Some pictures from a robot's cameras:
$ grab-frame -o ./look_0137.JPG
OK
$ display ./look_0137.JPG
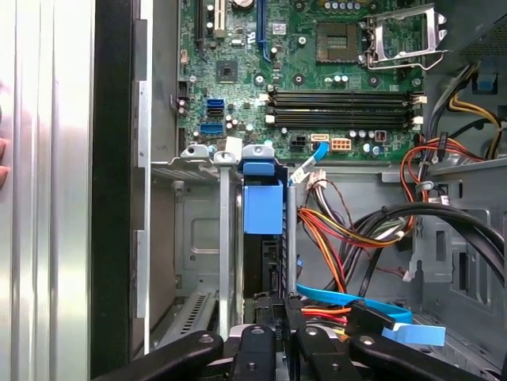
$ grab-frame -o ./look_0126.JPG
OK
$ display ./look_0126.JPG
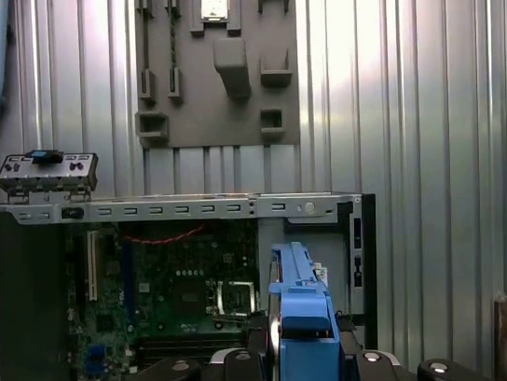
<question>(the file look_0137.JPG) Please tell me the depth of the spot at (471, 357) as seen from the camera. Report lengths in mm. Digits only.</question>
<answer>213</answer>
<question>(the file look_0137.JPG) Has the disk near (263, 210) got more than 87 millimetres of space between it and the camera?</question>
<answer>yes</answer>
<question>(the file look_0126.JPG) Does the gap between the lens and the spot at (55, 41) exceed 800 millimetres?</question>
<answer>no</answer>
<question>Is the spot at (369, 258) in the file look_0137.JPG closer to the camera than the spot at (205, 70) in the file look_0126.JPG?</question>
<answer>yes</answer>
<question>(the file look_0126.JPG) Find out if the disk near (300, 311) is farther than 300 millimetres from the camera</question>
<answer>no</answer>
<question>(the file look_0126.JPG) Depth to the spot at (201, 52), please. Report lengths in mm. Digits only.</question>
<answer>476</answer>
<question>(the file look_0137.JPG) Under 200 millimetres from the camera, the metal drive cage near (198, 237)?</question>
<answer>no</answer>
